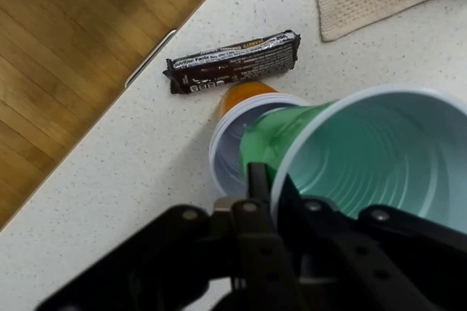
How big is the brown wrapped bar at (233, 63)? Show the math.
Real size: about 12.2 cm
Endpoints: (169, 79), (298, 48)
Apparent size = sqrt((298 - 169)^2 + (79 - 48)^2) = 133 px
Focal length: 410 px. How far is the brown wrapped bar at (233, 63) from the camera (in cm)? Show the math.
Depth = focal length * real size / apparent size = 410 * 12.2 / 133 = 37.6 cm
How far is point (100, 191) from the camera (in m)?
0.449
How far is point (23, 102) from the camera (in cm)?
123.6
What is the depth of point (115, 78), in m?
1.207
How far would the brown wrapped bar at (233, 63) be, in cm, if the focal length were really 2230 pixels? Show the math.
Depth = focal length * real size / apparent size = 2230 * 12.2 / 133 = 204.6 cm
